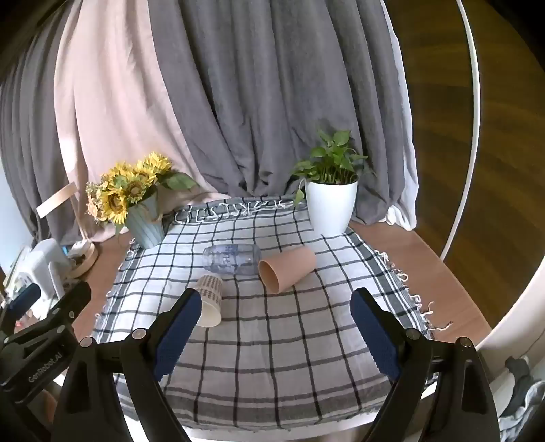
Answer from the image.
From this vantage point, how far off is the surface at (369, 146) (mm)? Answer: 493 mm
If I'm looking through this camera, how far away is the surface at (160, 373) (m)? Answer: 0.056 m
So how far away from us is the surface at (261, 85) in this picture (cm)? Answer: 44.8 cm
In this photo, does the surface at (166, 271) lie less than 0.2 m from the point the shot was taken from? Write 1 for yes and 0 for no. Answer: 0
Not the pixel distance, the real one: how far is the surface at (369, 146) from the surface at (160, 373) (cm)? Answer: 60.1 cm
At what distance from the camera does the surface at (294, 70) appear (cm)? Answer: 46.1 cm
